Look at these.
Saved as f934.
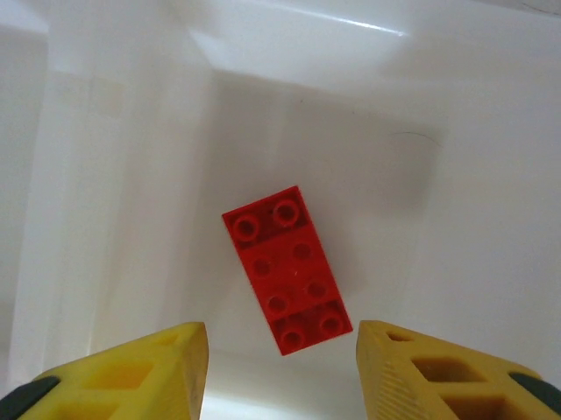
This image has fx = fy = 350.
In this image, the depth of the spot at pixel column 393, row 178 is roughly 148 mm.
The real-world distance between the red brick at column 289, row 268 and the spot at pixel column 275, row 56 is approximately 88 mm.
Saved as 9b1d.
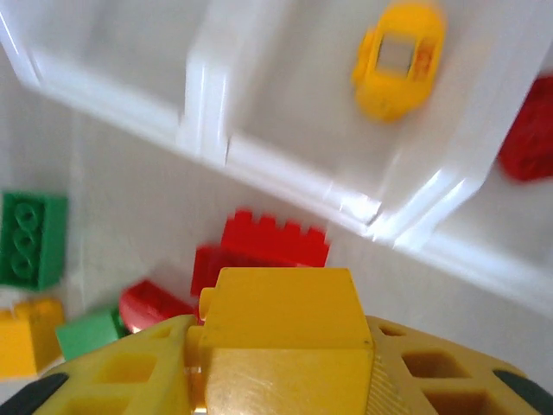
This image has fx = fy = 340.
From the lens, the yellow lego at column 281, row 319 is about 79 mm away.
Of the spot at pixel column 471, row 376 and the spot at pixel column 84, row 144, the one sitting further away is the spot at pixel column 84, row 144.
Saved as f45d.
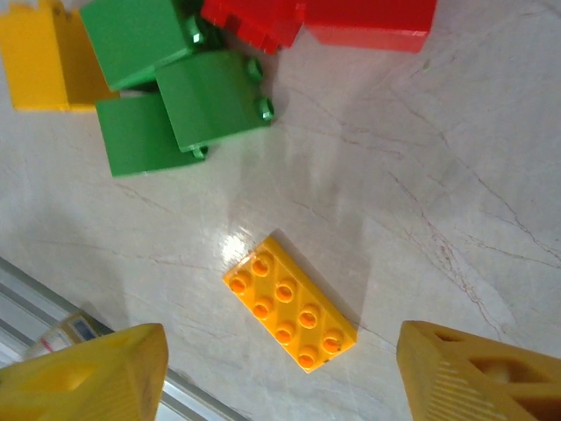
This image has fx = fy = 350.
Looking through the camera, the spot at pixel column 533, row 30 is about 117 mm away.
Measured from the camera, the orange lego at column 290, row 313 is 162 mm away.
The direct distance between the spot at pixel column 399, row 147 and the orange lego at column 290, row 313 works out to 89 mm.
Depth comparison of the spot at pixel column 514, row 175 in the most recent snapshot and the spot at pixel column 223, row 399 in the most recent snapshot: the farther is the spot at pixel column 223, row 399 in the most recent snapshot.
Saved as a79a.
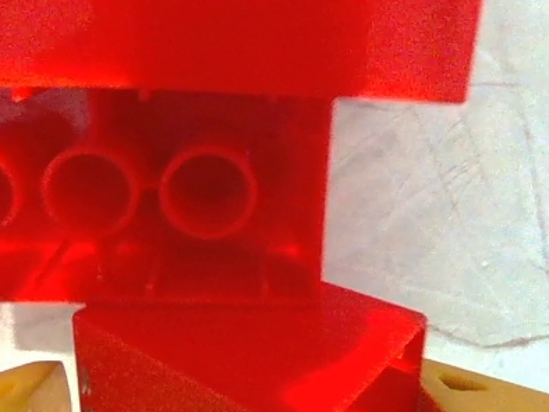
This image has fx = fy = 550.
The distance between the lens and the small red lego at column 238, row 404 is 65 mm.
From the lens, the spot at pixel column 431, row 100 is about 62 mm away.
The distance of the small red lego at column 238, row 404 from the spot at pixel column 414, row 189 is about 51 mm.
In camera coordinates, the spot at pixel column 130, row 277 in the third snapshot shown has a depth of 198 mm.
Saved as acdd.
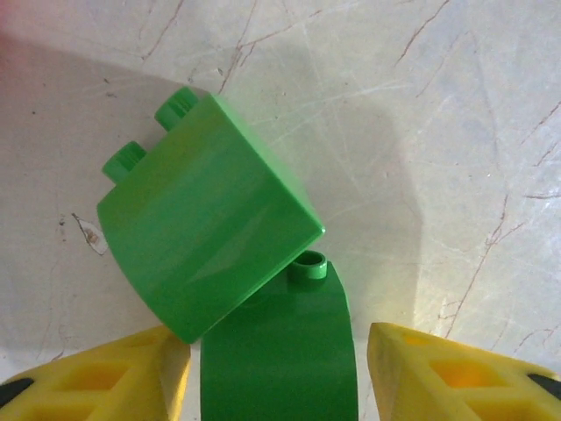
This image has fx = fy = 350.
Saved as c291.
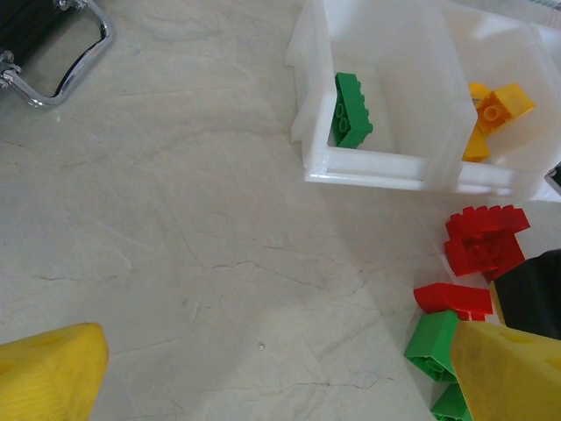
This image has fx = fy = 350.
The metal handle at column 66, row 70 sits 277 mm from the camera.
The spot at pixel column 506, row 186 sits 314 mm from the camera.
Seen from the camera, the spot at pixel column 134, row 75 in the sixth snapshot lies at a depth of 295 mm.
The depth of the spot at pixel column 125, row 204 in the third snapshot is 186 mm.
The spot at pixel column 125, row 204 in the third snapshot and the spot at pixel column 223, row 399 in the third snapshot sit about 126 mm from each other.
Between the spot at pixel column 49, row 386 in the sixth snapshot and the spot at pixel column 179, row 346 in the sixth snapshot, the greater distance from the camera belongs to the spot at pixel column 179, row 346 in the sixth snapshot.
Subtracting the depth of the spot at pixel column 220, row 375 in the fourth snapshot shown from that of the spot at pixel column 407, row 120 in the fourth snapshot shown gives 26 mm.
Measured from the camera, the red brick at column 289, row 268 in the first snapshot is 134 mm away.
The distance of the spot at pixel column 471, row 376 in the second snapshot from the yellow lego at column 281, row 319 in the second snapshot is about 39 mm.
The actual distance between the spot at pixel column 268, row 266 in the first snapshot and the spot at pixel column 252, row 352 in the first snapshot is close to 53 mm.
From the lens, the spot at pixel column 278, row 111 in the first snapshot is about 146 mm away.
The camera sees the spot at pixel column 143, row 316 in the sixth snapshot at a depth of 225 mm.
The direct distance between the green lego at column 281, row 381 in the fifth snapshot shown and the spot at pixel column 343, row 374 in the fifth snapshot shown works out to 12 mm.
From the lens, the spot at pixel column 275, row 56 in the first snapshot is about 144 mm away.
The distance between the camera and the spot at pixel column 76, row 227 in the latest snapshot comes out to 235 mm.
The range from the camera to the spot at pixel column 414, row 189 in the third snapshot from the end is 99 mm.
